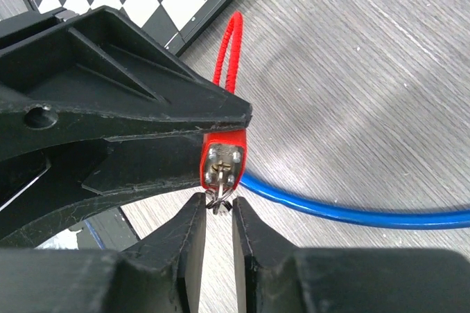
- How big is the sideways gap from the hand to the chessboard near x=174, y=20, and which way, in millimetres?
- left: 45 millimetres
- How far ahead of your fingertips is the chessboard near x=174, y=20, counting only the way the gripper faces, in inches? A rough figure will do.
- about 8 inches
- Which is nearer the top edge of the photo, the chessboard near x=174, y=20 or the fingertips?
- the chessboard near x=174, y=20
